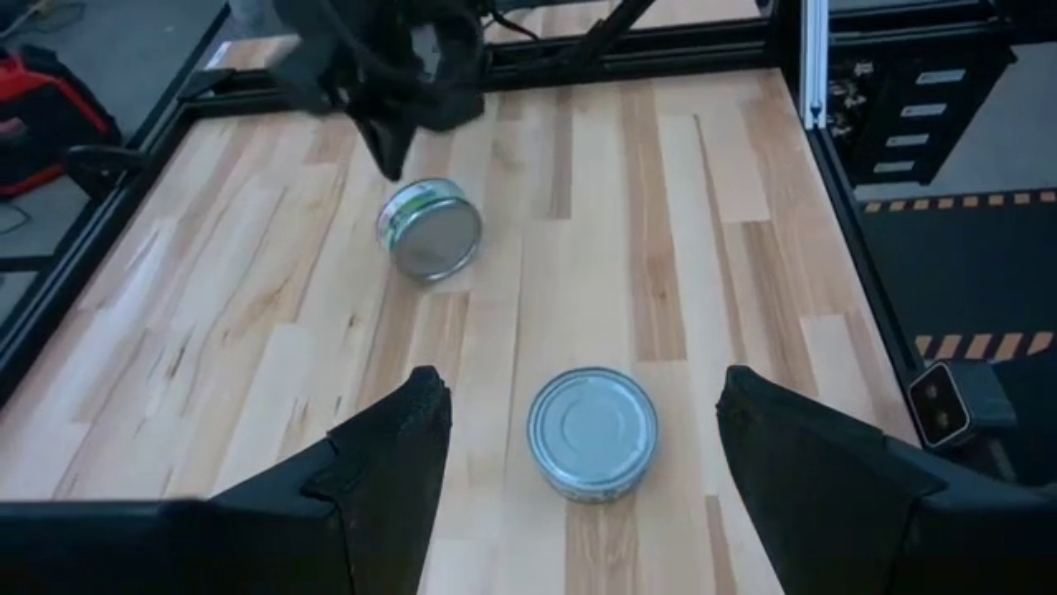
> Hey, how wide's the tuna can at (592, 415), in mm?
Close to 83 millimetres.
